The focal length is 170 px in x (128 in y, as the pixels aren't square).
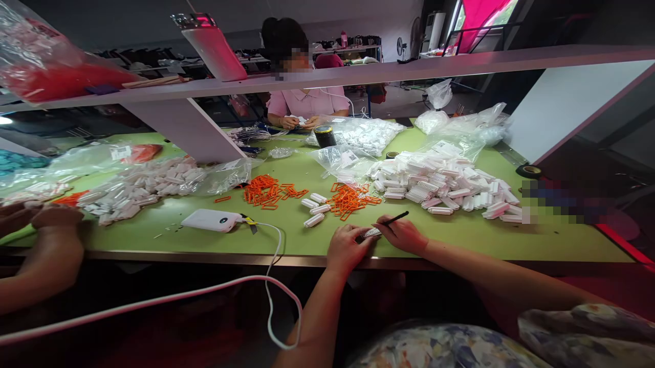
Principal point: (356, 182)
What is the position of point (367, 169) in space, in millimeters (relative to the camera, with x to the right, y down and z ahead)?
(38, -62, 578)

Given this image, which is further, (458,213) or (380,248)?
(458,213)

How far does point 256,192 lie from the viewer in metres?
0.554

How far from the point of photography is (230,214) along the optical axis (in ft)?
1.534

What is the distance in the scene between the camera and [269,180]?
0.598 metres

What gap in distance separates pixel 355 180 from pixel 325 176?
11.7cm

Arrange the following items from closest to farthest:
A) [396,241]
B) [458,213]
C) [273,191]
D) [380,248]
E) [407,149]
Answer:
[396,241] → [380,248] → [458,213] → [273,191] → [407,149]

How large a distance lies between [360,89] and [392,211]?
477.1 cm

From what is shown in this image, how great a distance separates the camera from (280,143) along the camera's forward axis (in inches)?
32.61

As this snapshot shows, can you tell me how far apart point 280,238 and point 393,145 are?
0.598 metres

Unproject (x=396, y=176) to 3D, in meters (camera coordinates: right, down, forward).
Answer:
(0.122, -0.027, 0.503)

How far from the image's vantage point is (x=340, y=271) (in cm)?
30.7

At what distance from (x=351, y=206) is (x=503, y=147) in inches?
25.93

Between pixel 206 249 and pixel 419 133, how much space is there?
930mm

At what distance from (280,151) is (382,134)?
1.425 feet

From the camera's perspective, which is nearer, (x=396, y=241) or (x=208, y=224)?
(x=396, y=241)

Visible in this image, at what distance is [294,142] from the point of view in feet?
2.693

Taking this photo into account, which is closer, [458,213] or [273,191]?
[458,213]

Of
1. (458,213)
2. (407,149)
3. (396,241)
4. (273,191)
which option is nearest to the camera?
(396,241)

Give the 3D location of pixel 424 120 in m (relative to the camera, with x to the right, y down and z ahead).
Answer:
(0.318, -0.391, 0.779)

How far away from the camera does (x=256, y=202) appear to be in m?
0.529

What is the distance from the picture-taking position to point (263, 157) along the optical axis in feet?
2.454

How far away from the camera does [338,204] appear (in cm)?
48.2
